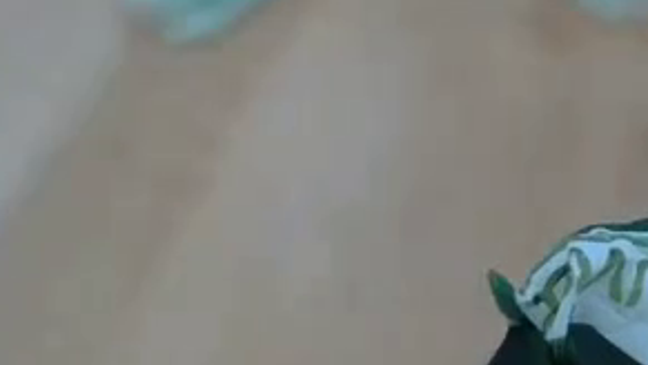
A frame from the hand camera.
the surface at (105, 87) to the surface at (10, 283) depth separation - 3 centimetres.
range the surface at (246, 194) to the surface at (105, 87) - 6 centimetres.
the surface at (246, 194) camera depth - 23 centimetres.
